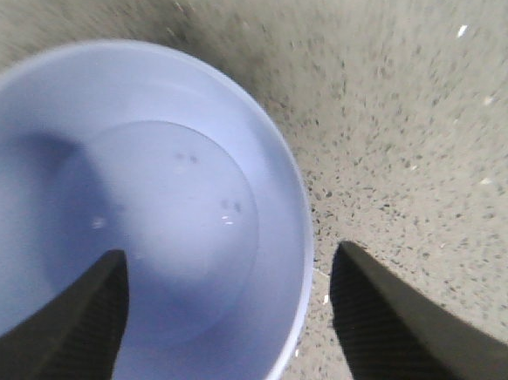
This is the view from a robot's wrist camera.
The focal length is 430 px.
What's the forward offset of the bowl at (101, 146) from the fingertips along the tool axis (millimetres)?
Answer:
109
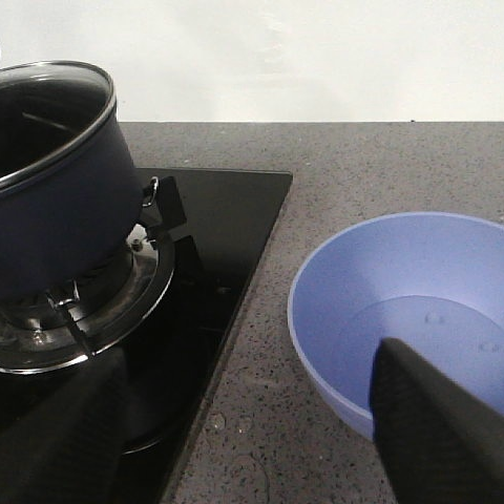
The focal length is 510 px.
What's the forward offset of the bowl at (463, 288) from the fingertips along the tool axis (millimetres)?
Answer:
192
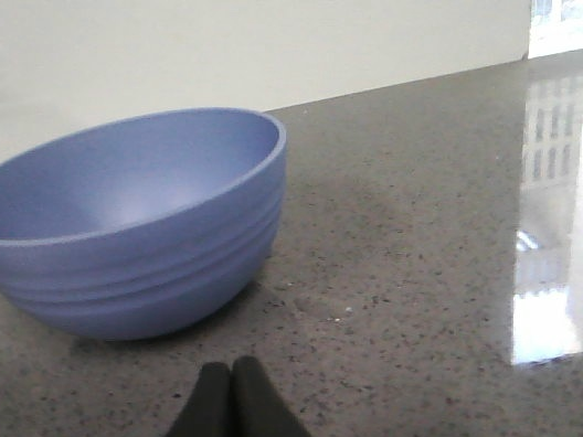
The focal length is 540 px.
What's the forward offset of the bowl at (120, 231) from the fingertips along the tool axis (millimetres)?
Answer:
75
